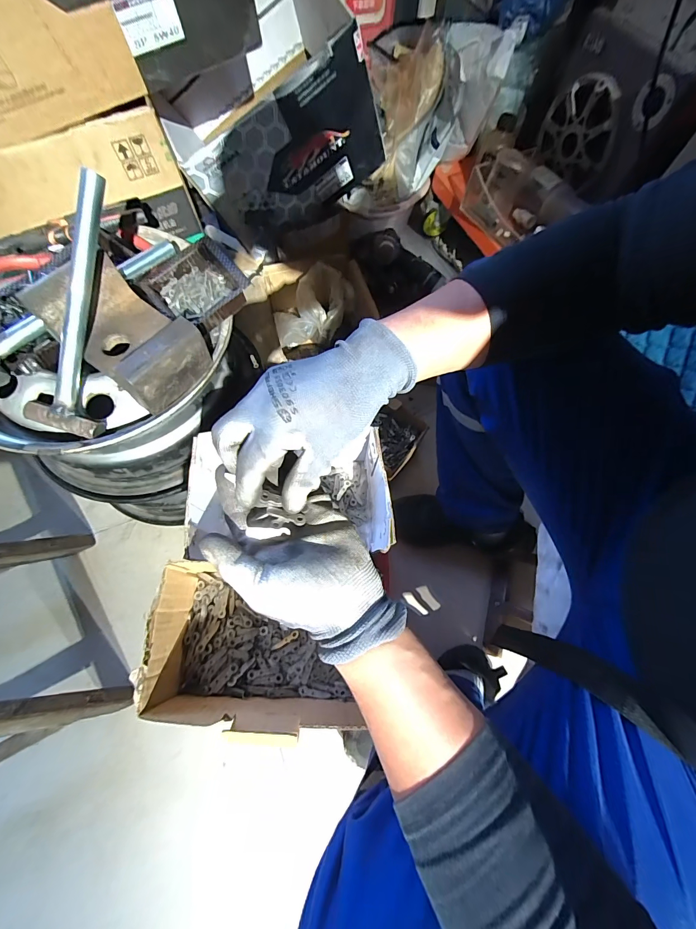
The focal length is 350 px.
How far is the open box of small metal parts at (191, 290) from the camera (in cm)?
46.7
